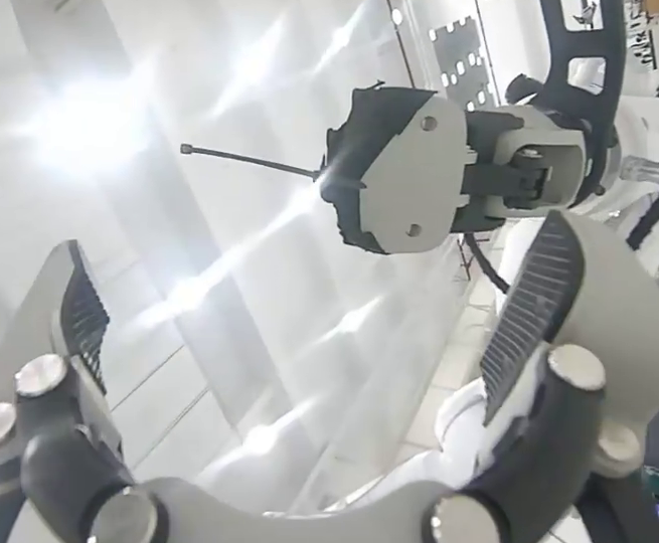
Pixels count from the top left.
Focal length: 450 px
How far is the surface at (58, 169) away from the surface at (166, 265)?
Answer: Roughly 1.48m
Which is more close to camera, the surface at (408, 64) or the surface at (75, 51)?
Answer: The surface at (75, 51)
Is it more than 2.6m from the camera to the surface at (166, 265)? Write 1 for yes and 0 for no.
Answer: 1
